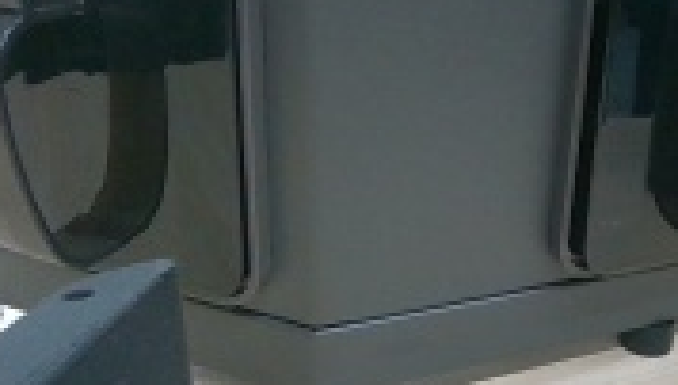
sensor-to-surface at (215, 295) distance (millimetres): 216
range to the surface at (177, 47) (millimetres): 194
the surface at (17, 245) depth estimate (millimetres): 205
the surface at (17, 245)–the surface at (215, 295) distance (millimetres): 45
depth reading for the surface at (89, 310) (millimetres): 86
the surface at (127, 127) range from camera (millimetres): 205
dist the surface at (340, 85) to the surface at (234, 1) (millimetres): 28
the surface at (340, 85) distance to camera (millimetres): 187
